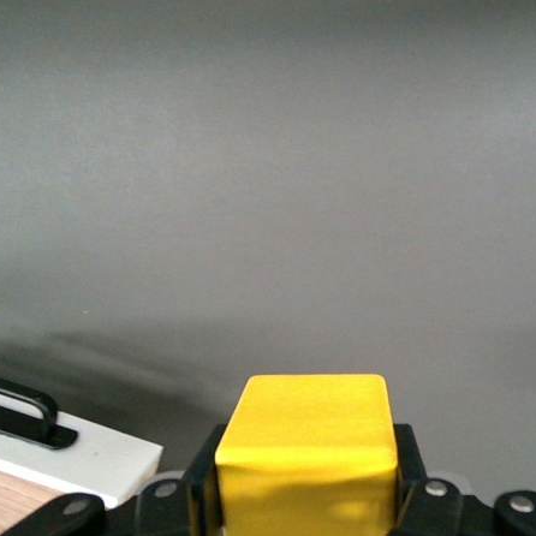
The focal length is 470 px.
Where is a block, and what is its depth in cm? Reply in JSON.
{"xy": [308, 470], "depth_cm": 11.9}
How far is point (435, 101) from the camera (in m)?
0.45
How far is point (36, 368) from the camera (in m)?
0.53
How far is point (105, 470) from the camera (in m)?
0.37
